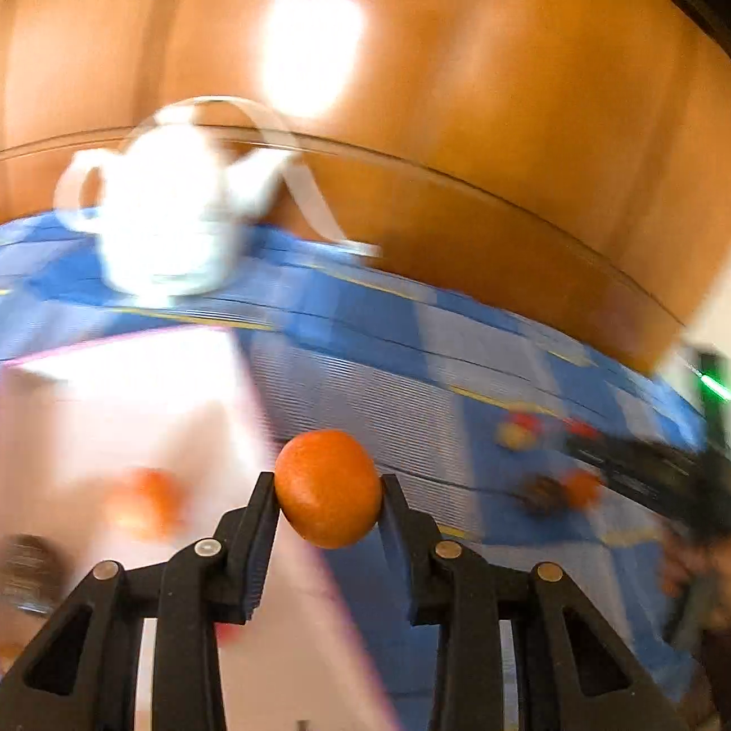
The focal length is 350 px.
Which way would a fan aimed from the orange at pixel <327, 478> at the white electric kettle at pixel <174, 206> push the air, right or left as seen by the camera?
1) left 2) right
1)
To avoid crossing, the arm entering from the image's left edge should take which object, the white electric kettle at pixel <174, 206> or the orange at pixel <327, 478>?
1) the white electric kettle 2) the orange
1)
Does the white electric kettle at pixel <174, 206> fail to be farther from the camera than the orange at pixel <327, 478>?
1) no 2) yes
1)
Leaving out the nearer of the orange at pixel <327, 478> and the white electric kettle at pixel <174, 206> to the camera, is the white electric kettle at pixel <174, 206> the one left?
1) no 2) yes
2)
